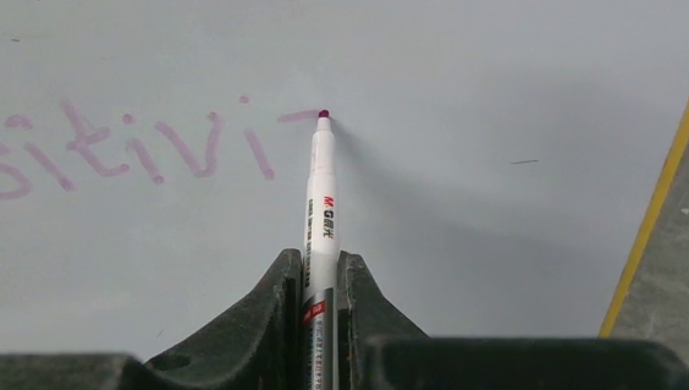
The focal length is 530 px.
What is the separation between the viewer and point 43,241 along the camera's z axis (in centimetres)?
20.7

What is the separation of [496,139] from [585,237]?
0.076 metres

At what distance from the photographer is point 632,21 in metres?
0.173

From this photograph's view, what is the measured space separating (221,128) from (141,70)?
32 millimetres

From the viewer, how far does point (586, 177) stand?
8.45 inches

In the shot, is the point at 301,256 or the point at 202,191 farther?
the point at 202,191

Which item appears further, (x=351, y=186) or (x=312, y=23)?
(x=351, y=186)

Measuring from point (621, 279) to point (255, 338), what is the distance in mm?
227

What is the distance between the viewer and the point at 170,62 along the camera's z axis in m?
0.168

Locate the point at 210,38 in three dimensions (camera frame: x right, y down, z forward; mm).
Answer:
(-41, -48, 164)

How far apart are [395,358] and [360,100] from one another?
0.153 m

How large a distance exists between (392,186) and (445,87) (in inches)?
1.79

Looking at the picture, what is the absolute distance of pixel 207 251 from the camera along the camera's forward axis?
8.67 inches

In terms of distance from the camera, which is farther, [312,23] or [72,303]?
[72,303]

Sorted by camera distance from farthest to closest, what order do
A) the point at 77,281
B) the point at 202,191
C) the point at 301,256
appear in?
the point at 77,281 > the point at 202,191 > the point at 301,256

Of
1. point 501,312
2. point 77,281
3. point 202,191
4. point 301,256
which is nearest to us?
point 301,256

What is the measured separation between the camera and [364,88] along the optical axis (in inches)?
7.10

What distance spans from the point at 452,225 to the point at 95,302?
0.159 m

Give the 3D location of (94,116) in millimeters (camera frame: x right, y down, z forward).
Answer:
(-83, -26, 176)

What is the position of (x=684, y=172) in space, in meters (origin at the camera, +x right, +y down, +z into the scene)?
(0.254, -0.016, 0.393)

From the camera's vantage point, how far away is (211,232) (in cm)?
21.4

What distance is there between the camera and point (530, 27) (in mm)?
172

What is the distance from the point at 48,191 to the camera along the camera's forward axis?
0.631ft
